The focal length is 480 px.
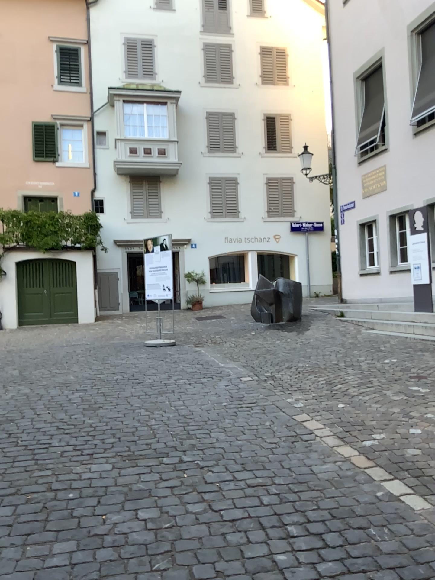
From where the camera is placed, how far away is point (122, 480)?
3221mm

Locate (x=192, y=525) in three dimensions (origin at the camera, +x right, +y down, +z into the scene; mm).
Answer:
(-130, 1318, 2617)

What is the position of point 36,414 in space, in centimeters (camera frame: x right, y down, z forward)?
(-185, 135, 494)

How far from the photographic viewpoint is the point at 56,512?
282 cm

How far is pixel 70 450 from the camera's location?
3791 mm

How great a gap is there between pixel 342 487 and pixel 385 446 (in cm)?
78

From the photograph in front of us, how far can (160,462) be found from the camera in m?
3.52

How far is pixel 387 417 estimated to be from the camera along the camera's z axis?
169 inches

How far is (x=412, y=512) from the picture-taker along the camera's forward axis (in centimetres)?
273

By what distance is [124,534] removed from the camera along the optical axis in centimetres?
254

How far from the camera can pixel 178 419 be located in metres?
4.61

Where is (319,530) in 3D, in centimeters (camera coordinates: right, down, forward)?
(55, 132, 257)

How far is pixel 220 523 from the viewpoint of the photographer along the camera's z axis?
8.66 ft

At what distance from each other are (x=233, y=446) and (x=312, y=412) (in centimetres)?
110
